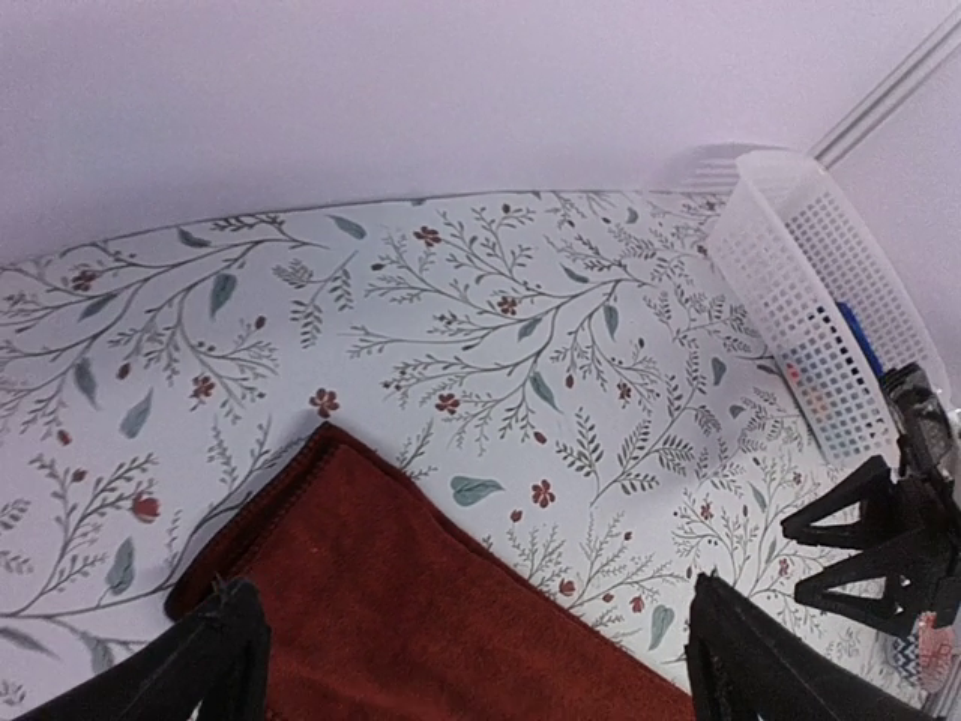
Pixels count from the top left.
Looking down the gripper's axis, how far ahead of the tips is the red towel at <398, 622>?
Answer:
8.8 centimeters
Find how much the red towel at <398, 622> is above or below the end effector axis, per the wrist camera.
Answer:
down: 13.4 centimeters
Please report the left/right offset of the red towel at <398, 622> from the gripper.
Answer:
left: 3.9 centimeters
